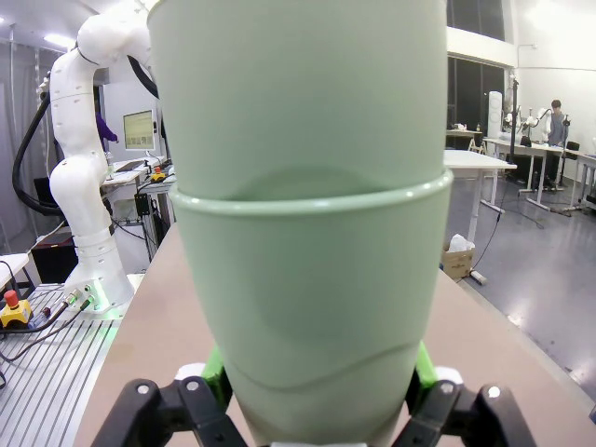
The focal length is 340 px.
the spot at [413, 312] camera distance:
7.5 cm
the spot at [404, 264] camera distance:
6.6 cm
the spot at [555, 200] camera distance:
408.3 cm
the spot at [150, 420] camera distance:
7.7 cm
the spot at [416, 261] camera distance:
6.8 cm
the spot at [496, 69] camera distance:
507.0 cm
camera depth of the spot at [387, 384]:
8.3 cm
